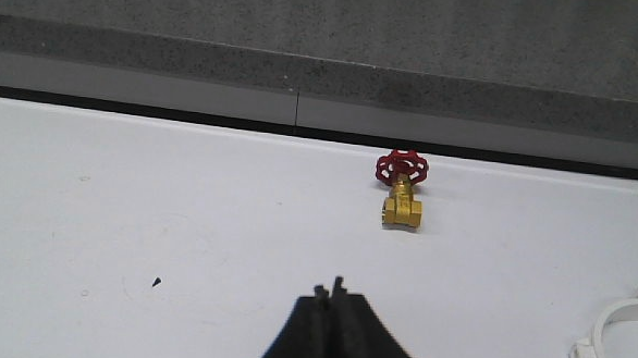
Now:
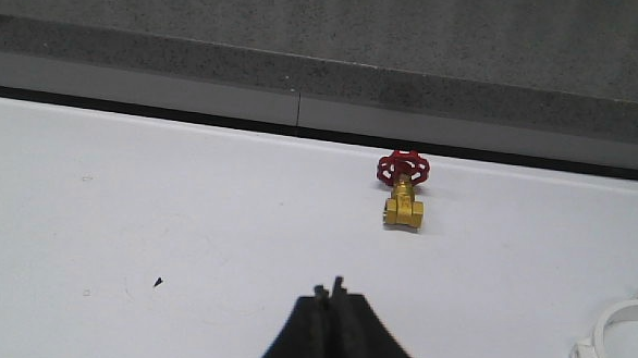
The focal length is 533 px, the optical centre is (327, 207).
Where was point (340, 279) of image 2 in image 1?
[340, 279]
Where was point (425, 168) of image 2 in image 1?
[423, 167]
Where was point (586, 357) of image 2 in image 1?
[585, 357]
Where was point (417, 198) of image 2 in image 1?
[416, 198]
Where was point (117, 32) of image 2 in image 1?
[115, 31]
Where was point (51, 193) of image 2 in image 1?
[49, 193]
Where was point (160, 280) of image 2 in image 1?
[159, 280]
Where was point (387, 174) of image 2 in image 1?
[385, 174]
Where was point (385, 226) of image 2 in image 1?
[384, 226]
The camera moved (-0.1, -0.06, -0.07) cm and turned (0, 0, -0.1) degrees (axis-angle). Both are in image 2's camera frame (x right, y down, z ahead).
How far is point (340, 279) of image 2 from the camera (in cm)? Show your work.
Same point in image 1: (340, 279)
Lens distortion: small
Corrected for the turn = (340, 279) rotated by (0, 0, 0.1) degrees = (340, 279)
Parallax in x = 340 − 340 = 0 px, too small to triangulate
Depth by eye ≈ 42.6 cm
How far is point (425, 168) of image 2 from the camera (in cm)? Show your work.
Same point in image 1: (423, 167)
Lens distortion: small
Corrected for the turn = (423, 167) rotated by (0, 0, 0.1) degrees = (423, 167)
Parallax in x = 423 − 425 = -2 px, too small to triangulate
Depth by eye ≈ 52.9 cm
